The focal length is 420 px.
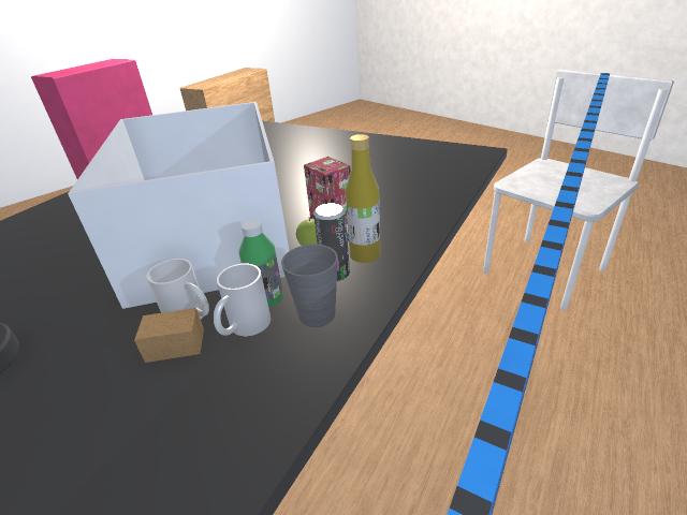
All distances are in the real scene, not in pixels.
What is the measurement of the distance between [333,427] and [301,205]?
0.805 meters

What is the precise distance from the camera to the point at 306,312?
2.118 feet

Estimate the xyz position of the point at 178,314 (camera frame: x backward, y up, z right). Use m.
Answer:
(-0.639, -0.086, -0.248)

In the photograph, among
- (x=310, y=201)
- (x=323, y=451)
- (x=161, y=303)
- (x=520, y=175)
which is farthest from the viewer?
(x=520, y=175)

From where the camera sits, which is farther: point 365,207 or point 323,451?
point 323,451

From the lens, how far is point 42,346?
2.207 feet

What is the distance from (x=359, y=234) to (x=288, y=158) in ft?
1.995

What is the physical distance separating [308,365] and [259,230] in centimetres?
21.6

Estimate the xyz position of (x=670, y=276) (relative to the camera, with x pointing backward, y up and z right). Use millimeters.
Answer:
(-1945, -86, 1498)

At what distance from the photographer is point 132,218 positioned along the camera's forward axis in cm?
65.5

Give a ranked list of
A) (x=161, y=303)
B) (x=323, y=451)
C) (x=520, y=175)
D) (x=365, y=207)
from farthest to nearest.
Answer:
(x=520, y=175) > (x=323, y=451) > (x=365, y=207) > (x=161, y=303)

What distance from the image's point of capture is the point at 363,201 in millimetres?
729

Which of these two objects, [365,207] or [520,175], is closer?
[365,207]

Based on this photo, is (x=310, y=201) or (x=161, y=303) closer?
(x=161, y=303)

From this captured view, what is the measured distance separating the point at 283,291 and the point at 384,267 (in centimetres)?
19.0

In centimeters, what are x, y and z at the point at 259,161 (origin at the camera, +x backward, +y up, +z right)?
(-105.7, 23.9, -21.0)

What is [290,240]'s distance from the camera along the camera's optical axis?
34.88 inches

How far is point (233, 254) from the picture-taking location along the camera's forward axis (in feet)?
2.400

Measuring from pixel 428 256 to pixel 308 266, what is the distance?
252mm

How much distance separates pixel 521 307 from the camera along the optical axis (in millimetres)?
367

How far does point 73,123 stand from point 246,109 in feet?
3.427

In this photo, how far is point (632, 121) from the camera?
1.670 metres

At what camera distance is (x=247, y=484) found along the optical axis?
0.467 meters
